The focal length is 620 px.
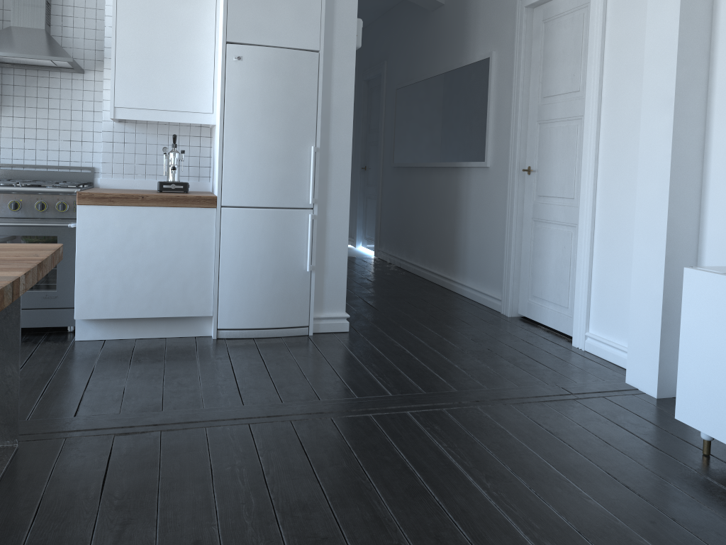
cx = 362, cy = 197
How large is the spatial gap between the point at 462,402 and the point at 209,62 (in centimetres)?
261

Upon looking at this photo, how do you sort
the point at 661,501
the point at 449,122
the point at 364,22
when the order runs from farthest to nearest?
the point at 364,22, the point at 449,122, the point at 661,501

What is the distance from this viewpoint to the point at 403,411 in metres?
2.78

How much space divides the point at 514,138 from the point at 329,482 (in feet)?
10.7

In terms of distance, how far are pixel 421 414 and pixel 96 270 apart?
6.80ft

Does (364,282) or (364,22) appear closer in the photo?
(364,282)

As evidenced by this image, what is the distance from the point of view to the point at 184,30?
3998 millimetres

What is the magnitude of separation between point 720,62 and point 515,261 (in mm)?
2171

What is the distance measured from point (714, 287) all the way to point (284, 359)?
2163 mm

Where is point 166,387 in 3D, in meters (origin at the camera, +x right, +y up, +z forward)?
(-0.93, -0.90, 2.97)

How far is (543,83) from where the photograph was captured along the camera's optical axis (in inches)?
180

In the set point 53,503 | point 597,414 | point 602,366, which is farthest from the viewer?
point 602,366

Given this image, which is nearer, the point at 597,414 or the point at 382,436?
the point at 382,436

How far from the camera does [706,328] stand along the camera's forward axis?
2373 millimetres

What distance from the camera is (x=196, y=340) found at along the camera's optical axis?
3.78 meters

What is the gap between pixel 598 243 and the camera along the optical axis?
384 cm

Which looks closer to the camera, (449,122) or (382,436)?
(382,436)

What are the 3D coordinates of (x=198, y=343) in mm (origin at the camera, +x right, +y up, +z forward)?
(-977, -868, 3718)

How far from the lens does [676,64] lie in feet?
9.92

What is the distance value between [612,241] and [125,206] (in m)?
2.89

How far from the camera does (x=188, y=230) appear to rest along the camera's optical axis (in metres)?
3.76

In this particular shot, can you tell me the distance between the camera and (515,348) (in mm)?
3890

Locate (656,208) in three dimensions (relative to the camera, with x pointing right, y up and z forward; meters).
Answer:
(1.47, -0.05, 3.12)
